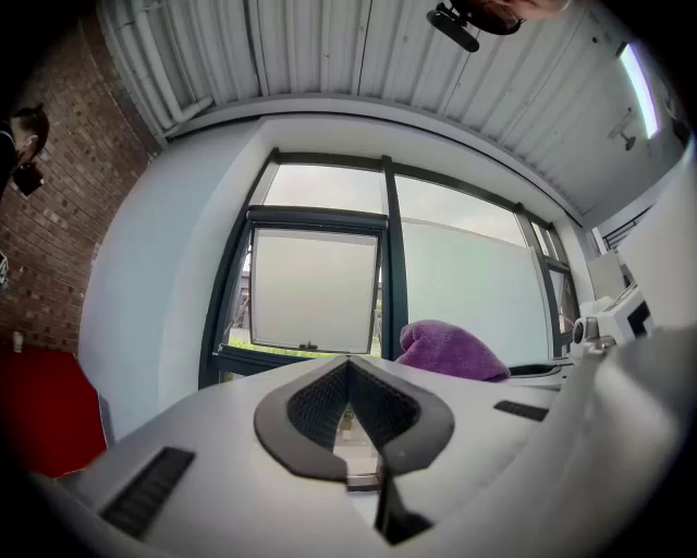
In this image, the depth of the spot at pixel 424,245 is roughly 0.953 metres.
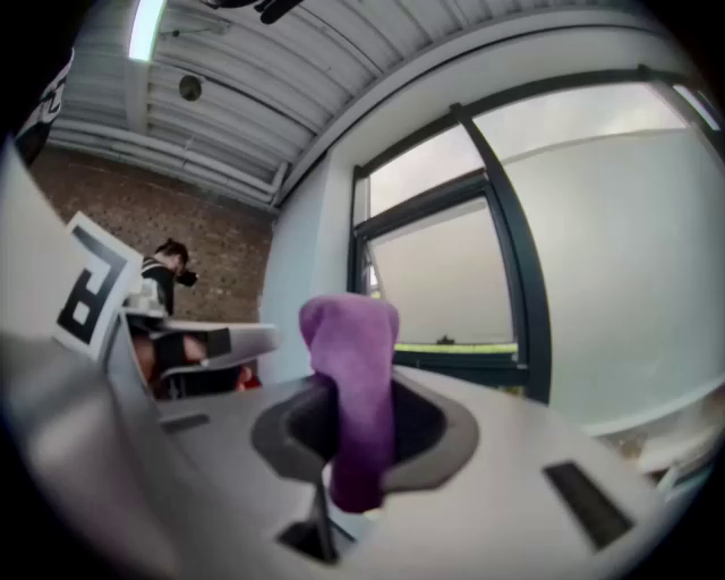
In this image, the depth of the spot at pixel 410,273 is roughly 1.020 metres.
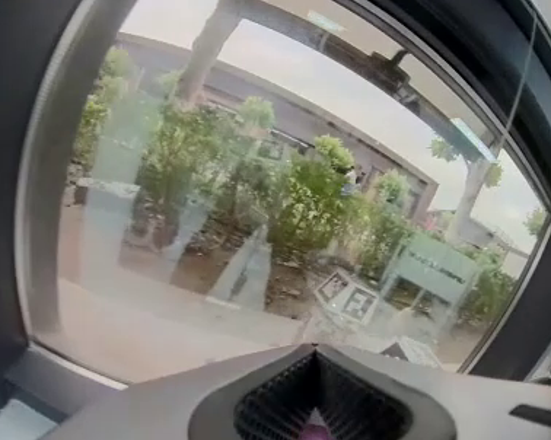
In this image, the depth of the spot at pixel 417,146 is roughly 0.240 metres.
